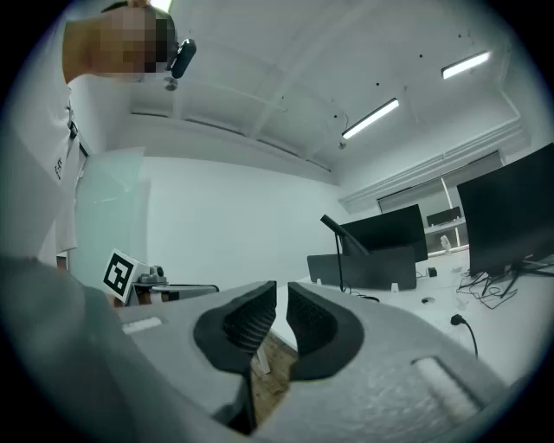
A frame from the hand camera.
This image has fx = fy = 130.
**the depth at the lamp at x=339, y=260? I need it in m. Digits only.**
0.63

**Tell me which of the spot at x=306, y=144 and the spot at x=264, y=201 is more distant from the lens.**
spot at x=306, y=144

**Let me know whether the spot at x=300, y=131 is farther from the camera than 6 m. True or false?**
false

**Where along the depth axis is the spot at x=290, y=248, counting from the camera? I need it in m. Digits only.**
2.12

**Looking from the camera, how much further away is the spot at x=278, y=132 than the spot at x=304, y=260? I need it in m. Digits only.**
0.49

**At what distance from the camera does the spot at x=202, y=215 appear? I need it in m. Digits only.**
1.52

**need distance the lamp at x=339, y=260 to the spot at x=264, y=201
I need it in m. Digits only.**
1.66

